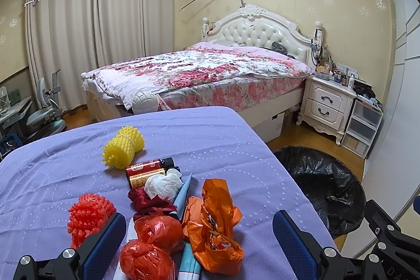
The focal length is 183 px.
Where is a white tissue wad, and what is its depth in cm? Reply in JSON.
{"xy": [164, 186], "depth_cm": 19.6}
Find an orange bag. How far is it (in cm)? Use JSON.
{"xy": [217, 232], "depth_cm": 14.5}
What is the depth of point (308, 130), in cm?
162.9
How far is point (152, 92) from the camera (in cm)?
62.0
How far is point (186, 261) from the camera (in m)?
0.155
